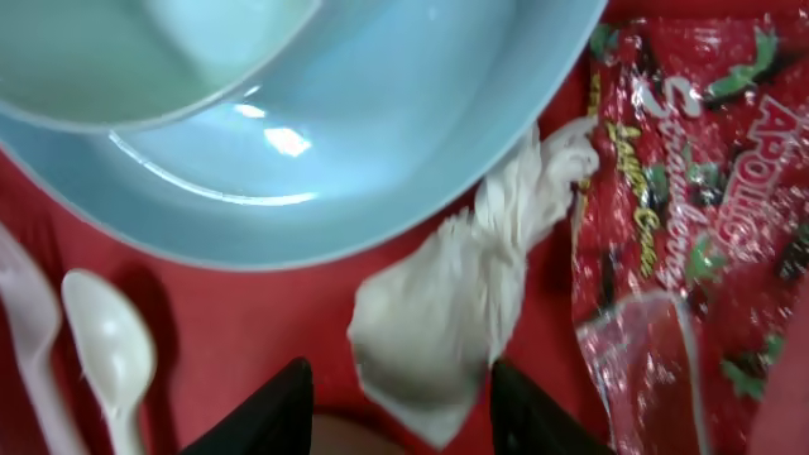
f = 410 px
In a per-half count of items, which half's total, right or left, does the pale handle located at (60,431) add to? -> Left
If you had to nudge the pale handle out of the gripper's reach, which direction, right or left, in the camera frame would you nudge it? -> Left
